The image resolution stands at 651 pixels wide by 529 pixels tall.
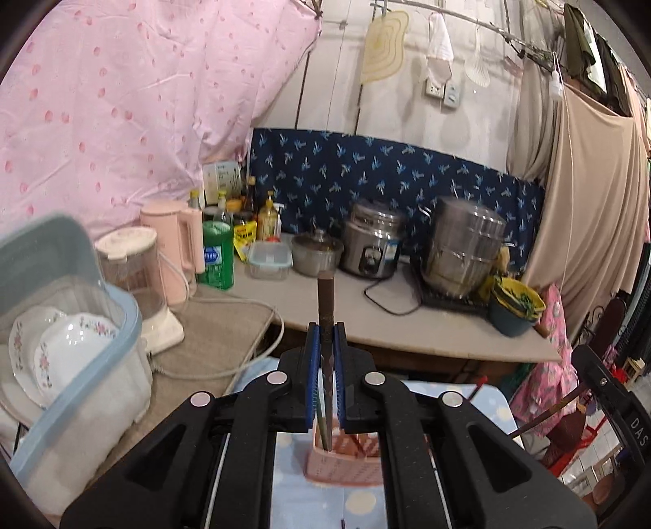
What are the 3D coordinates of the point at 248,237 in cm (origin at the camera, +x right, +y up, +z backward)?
(-29.8, 10.0, -91.9)

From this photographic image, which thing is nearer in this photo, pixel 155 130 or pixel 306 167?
pixel 155 130

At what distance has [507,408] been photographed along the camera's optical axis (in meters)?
0.44

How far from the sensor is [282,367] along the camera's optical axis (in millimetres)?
90

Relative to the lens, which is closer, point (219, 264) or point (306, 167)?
point (219, 264)

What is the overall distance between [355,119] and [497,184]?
0.74m

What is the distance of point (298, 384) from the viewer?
0.253 ft

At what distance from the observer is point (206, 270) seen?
2.123 feet

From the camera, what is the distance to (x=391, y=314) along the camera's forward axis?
743mm

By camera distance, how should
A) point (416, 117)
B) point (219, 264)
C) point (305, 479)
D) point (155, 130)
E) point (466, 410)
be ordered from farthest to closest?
point (416, 117), point (219, 264), point (155, 130), point (305, 479), point (466, 410)

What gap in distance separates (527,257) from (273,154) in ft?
4.28

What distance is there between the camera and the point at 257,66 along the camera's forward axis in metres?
0.71

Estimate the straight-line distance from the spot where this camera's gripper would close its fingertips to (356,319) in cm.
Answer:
58.9

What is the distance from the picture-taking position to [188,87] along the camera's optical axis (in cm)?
51.9

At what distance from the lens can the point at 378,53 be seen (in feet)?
2.35

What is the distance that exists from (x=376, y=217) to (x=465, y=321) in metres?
0.48

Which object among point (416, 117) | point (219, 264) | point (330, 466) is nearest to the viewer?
point (330, 466)

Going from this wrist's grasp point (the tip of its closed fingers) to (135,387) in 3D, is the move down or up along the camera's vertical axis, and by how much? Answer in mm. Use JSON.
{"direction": "down", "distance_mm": 134}

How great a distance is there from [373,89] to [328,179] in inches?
19.78

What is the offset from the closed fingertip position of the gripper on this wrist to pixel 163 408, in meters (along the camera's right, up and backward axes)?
(-0.277, -0.211, -0.175)

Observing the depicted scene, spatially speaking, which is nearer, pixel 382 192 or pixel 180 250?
pixel 180 250

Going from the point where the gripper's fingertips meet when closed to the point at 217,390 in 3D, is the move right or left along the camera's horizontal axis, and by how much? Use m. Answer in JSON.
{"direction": "left", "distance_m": 0.195}

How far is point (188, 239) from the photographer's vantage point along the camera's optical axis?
523 mm

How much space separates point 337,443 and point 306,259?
24.37 inches

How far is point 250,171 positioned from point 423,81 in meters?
0.96

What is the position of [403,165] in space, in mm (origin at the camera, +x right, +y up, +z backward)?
(327, 420, -979)

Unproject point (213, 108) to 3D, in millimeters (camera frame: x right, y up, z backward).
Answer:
(-404, 557, -704)
